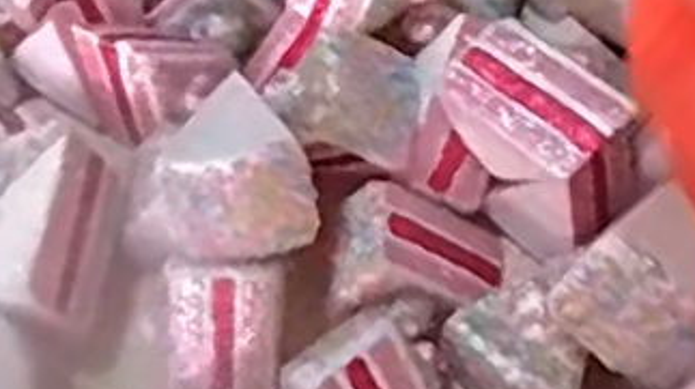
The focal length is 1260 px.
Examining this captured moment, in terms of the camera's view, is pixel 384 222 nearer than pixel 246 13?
Yes

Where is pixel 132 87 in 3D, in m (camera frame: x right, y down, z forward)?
(-0.108, -0.054, 0.632)

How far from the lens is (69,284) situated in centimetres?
62.0

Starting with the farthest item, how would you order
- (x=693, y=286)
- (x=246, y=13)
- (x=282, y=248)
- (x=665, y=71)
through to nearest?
(x=246, y=13)
(x=282, y=248)
(x=693, y=286)
(x=665, y=71)

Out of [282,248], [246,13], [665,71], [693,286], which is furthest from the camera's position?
[246,13]

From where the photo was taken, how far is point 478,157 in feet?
2.03

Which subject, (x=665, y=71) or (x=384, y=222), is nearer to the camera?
(x=665, y=71)

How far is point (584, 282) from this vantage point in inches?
20.80

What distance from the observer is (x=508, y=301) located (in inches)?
22.97

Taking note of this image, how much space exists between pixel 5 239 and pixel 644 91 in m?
0.32

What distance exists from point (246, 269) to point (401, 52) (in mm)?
148

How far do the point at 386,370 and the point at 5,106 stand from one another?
0.28 meters

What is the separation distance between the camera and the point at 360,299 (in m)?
0.60

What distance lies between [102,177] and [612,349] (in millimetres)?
269

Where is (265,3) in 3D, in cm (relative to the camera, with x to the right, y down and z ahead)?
(-4.5, -10.4, 68.4)

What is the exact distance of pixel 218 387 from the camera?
0.60 metres

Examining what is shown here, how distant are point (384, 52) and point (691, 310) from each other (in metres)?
0.20

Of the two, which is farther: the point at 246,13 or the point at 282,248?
the point at 246,13

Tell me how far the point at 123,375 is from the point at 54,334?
40mm

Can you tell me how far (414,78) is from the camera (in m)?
0.63

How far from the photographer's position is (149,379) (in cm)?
63.4

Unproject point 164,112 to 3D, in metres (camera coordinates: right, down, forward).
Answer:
(-0.093, -0.042, 0.645)

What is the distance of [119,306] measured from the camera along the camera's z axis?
639 millimetres
